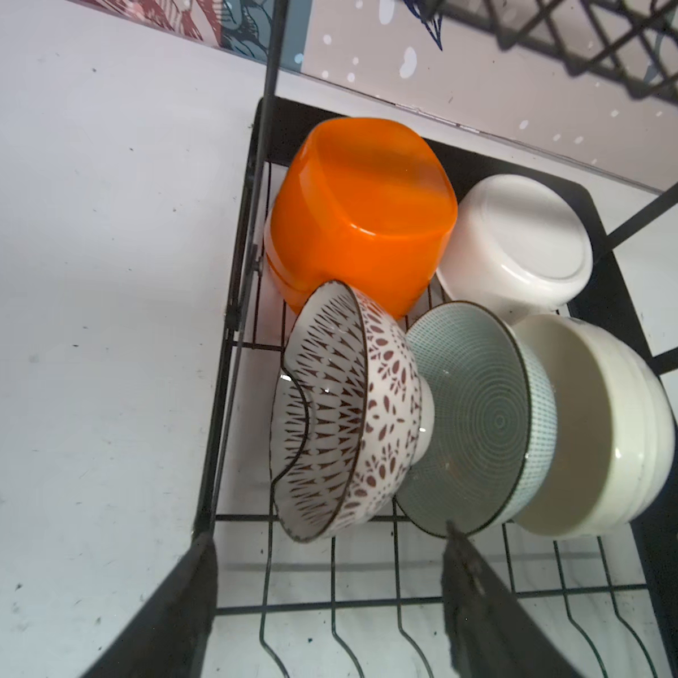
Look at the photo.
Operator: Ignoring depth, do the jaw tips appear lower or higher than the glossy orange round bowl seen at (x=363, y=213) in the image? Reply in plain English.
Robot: In the image, the jaw tips appear lower than the glossy orange round bowl seen at (x=363, y=213).
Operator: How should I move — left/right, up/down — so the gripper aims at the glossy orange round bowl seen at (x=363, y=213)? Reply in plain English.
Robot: Aiming the tool tip at the glossy orange round bowl seen at (x=363, y=213) without moving forward requires 1.8 cm right and 5.1 cm up.
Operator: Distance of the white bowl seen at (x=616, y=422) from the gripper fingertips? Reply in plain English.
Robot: Measured at the fingertips, my distance to the white bowl seen at (x=616, y=422) is 14.0 cm.
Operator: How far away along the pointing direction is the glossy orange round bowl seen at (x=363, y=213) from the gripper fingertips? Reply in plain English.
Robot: Depth-wise, along the approach, the glossy orange round bowl seen at (x=363, y=213) lies in front of the fingers by 13.8 cm.
